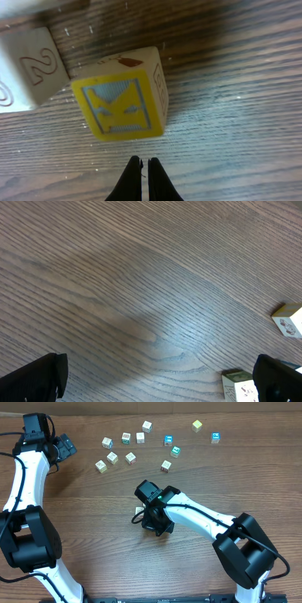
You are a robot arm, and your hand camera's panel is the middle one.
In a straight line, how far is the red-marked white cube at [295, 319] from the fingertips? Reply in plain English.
Straight-line range from the fingertips to the red-marked white cube at [295, 319]: 20.0 centimetres.
